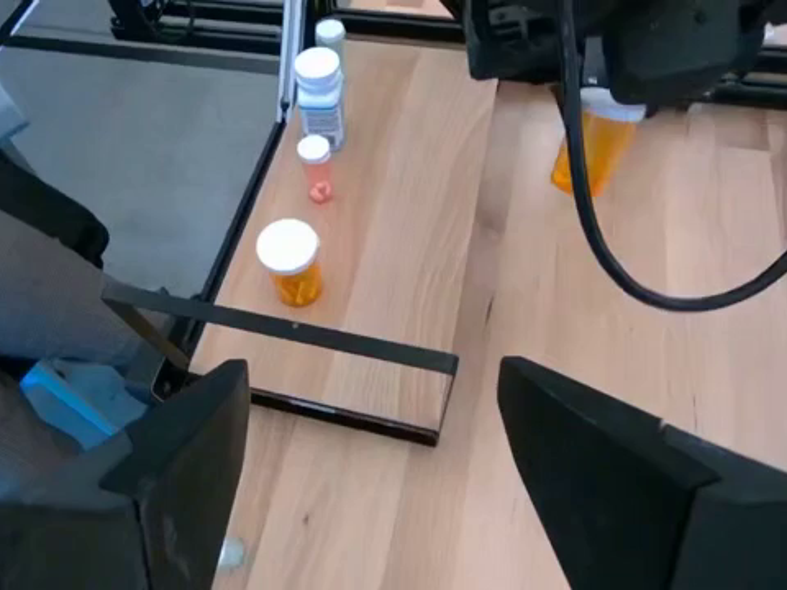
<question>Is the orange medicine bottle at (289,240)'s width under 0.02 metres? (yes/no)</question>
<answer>No</answer>
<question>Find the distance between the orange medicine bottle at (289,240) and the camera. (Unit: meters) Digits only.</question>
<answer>0.386</answer>
